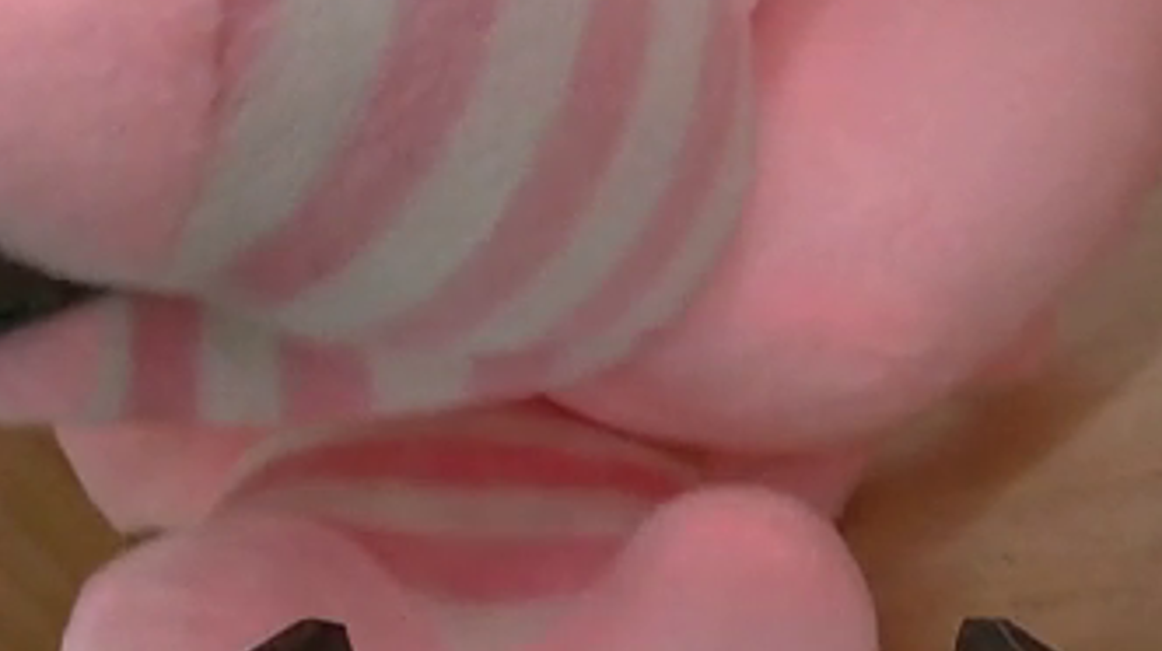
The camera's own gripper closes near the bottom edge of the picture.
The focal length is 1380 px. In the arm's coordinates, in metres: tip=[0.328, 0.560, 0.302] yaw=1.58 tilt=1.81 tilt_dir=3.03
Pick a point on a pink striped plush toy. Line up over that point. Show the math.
Pink striped plush toy: pixel (516, 239)
Going straight down, the gripper lands at: (651, 645)
Offset right in the picture ~ 0.011 m, ignoring height (the point only appears left of the landing spot because of the viewpoint)
Offset up in the picture ~ 0.001 m
Picture right, in the arm's axes = (cos(yaw), sin(yaw)) = (cos(1.58), sin(1.58)) = (-0.009, 1.000)
Picture up, in the arm's axes = (-sin(yaw), cos(yaw)) = (-1.000, -0.009)
Move = offset right * picture right + offset up * picture up = 0.011 * (-0.009, 1.000) + 0.001 * (-1.000, -0.009) = (-0.001, 0.011) m
Goal = tip + move = (0.328, 0.560) + (-0.001, 0.011) = (0.327, 0.571) m
Length of the move = sqrt((-0.001)**2 + 0.011**2) = 0.011 m
Lined up already (within 0.02 m)? 0.011 < 0.02, so yes
